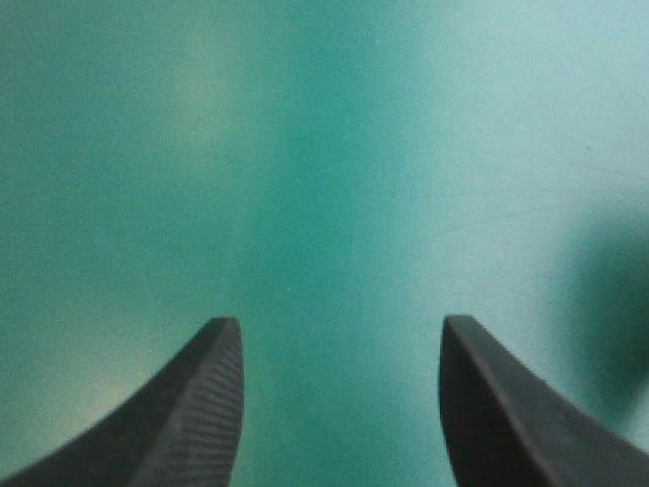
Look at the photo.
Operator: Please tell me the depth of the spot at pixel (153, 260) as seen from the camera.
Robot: 12.8 in
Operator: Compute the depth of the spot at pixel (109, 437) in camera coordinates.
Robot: 3.1 in
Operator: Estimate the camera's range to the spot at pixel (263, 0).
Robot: 14.2 in
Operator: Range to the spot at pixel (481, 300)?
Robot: 12.1 in
